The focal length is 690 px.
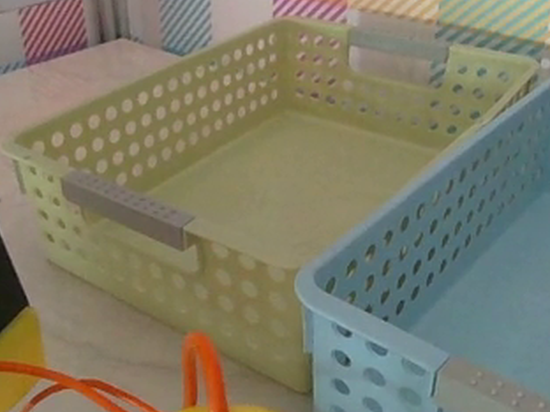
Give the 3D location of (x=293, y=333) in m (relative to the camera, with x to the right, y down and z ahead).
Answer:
(0.008, 0.056, 0.307)

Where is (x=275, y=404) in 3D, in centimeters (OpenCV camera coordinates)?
(0.0, 9.0, 32.0)

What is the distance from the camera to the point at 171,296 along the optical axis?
350 millimetres

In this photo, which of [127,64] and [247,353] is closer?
[247,353]

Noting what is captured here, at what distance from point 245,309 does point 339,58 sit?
299mm

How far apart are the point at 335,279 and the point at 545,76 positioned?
12.42 inches

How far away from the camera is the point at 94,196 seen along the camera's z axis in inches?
13.06

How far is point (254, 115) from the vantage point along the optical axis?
0.565 meters

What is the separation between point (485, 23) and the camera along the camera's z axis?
53.7 centimetres

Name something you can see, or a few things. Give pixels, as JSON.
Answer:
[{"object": "thin orange-red cable", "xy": [189, 381]}]

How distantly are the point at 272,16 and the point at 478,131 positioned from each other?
34.7 centimetres

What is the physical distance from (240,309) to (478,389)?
126mm

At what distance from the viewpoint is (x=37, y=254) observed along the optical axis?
422 millimetres

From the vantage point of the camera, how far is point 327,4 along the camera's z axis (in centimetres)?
62.5

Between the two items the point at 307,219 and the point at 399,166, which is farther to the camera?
the point at 399,166

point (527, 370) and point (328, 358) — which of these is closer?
point (328, 358)

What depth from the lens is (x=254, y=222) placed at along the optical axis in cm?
45.0

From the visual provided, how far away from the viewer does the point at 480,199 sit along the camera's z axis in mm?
400
